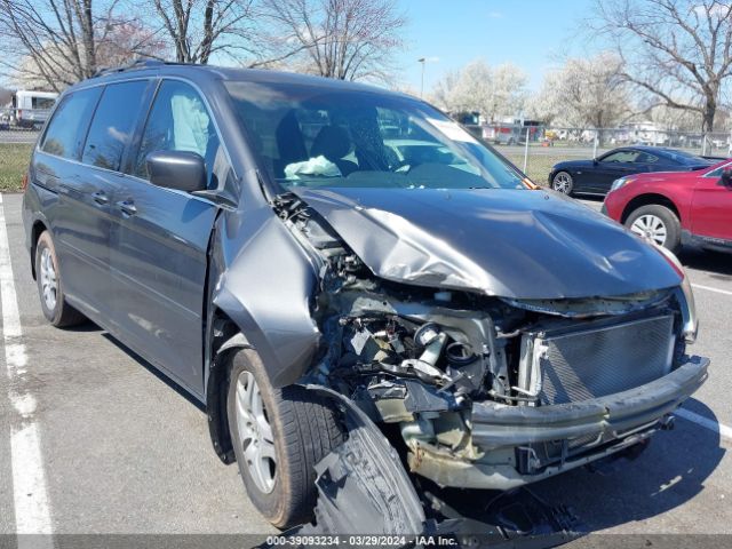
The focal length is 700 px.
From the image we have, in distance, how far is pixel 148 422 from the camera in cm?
413

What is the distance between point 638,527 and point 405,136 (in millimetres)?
2398

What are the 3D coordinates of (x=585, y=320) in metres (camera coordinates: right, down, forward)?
(0.87, 0.18, 2.78)

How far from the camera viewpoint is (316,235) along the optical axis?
9.41 feet

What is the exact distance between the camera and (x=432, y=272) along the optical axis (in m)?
2.64

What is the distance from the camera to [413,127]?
4.24 metres

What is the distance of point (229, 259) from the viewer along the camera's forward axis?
302cm

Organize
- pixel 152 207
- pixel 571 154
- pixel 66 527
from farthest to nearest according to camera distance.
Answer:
pixel 571 154, pixel 152 207, pixel 66 527

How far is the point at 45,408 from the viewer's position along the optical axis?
170 inches

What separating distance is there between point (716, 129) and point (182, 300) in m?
48.2

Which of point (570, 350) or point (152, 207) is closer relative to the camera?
point (570, 350)

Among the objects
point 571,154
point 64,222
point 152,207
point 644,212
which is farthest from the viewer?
point 571,154

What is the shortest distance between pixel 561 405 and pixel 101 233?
120 inches

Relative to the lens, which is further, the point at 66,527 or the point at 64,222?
the point at 64,222

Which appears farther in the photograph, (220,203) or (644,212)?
(644,212)

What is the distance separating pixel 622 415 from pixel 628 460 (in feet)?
3.69

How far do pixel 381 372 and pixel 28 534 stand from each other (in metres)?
1.77

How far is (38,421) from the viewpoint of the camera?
414 centimetres

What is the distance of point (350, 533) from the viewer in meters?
2.47

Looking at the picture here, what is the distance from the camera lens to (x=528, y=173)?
77.9 feet

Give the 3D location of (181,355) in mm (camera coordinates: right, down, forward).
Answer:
(-940, 410, 3564)

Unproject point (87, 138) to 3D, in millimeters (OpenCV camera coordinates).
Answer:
(-1977, -962, 4973)

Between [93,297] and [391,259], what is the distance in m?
2.82
